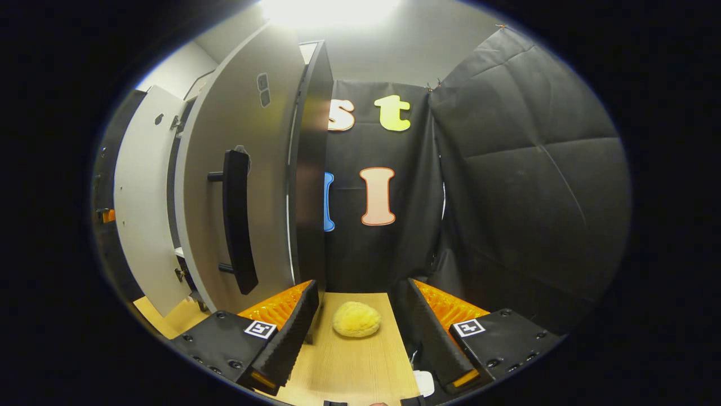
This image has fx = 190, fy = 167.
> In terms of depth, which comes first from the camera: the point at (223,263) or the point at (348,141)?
The point at (223,263).
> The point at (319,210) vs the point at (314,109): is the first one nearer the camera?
No.
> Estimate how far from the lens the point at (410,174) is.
Approx. 0.860 m.
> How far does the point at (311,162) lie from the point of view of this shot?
Approx. 0.430 m.
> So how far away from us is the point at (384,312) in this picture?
Approx. 0.630 m.
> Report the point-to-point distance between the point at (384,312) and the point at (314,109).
Approx. 0.851 m.
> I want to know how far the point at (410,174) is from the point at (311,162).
Approx. 0.571 m.
